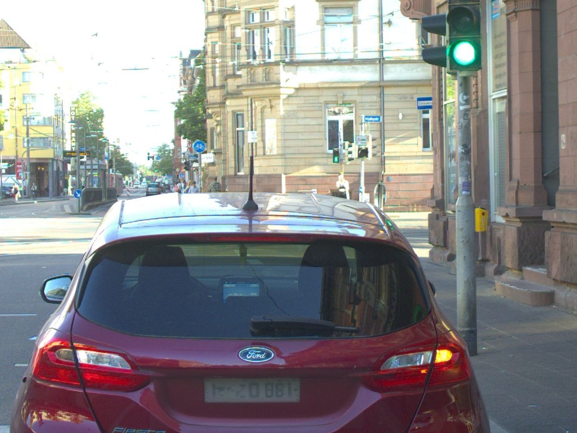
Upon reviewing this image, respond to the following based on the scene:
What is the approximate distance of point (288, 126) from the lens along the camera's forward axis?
62911 mm

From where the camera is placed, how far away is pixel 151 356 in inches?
185

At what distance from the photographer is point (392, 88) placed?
62.4 m

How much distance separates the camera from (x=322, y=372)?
4651mm

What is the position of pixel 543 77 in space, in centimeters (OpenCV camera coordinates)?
(295, -159, 1714)

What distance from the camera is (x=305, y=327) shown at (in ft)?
15.4

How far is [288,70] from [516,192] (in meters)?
42.8

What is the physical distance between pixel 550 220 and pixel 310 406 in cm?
1276

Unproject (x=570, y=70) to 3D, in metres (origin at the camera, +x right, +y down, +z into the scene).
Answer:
(2.93, -1.51, 15.40)

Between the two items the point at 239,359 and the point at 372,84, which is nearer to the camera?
the point at 239,359

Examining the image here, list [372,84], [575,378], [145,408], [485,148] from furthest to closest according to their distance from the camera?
1. [372,84]
2. [485,148]
3. [575,378]
4. [145,408]

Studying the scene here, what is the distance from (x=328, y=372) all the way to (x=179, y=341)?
48 cm

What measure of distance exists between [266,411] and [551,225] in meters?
12.9

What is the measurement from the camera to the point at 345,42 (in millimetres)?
63034

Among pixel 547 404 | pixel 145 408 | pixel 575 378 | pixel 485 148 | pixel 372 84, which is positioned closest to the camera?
pixel 145 408

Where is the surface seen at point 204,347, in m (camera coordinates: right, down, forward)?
(-0.27, 0.41, 4.68)

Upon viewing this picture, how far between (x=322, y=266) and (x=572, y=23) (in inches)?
515

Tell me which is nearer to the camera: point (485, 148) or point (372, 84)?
point (485, 148)

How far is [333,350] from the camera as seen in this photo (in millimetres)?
4667

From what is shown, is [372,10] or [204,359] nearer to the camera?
[204,359]

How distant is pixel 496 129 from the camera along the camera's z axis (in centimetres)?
1968

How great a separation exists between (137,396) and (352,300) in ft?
2.46

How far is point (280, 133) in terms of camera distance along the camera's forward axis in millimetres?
63262
